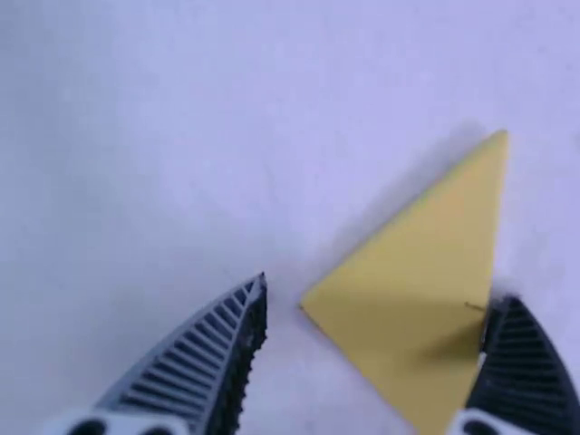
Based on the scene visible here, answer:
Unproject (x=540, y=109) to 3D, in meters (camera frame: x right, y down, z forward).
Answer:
(0.068, -0.030, 0.112)

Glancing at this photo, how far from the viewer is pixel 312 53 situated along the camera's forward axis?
0.119 metres

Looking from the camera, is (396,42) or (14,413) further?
(14,413)

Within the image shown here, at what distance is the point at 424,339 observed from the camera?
0.127 metres

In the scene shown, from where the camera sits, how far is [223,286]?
0.461 ft

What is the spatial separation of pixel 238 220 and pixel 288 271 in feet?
0.077

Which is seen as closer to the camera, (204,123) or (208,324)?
(208,324)

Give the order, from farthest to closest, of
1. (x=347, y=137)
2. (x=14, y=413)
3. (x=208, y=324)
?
(x=14, y=413) > (x=347, y=137) > (x=208, y=324)

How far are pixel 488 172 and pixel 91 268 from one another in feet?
0.443

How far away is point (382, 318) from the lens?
5.01 inches

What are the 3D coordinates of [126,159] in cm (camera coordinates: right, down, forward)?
(-5.4, -2.0, 13.7)

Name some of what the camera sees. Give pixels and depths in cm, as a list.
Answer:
- yellow triangle [426, 299]: 12.3 cm

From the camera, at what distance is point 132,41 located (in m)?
0.128

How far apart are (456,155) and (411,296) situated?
44 mm

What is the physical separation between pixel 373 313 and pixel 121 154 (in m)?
0.097

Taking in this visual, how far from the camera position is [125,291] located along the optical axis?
148mm

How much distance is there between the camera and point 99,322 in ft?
0.504

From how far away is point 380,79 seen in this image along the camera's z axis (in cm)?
11.7
